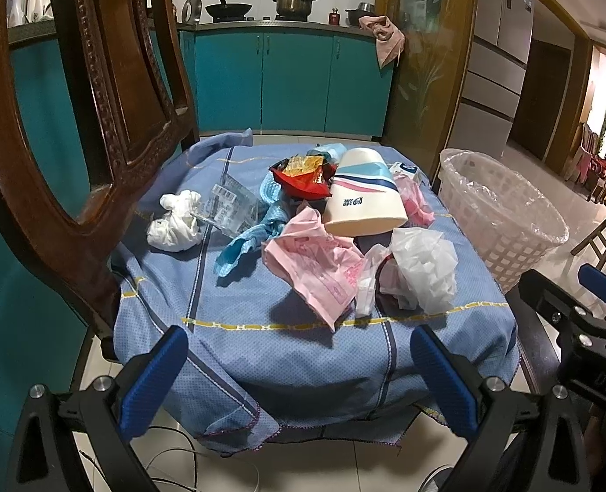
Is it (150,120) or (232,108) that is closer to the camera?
(150,120)

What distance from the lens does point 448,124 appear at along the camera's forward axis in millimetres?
1024

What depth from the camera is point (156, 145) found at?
10.81 inches

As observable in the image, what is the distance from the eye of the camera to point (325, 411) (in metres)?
0.218

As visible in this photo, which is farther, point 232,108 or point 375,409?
point 232,108

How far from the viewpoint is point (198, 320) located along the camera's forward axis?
7.94 inches

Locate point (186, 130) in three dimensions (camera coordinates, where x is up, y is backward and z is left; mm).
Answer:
(189, -382, 187)

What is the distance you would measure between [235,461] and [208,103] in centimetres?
180.1

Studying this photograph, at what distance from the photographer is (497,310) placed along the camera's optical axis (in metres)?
0.220

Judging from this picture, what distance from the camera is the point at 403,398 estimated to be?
219 millimetres

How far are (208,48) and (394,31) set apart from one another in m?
1.145

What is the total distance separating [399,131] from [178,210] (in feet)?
5.292

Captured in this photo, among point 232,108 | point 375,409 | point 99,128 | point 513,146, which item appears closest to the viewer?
point 99,128

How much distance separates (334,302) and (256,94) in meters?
1.668

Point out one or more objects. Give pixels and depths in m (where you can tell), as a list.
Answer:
- clear crumpled bag (425,268)
- red snack wrapper (304,175): 0.278 m
- white lattice bin (502,221): 0.286 m
- clear plastic tray (230,203)
- blue cloth (291,346): 0.198 m
- white tissue wad (176,226): 0.243 m

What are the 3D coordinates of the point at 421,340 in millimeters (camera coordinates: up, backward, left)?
(-38, -98, -48)

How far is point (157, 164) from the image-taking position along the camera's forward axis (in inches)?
10.92

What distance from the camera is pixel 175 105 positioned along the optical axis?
37.9 cm
